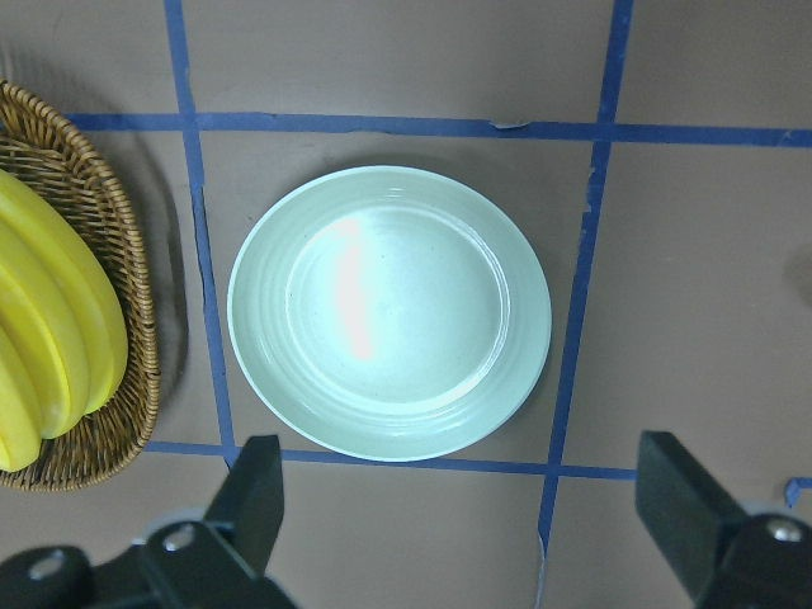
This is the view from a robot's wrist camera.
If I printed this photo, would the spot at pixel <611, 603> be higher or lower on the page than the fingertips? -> Lower
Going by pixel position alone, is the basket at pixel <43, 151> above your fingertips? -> Yes
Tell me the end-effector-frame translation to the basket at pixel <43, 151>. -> 23.3 cm to the left / 8.6 cm up / 20.2 cm forward
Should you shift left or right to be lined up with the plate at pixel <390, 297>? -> Left
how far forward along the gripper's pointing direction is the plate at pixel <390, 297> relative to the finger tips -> 21.7 cm
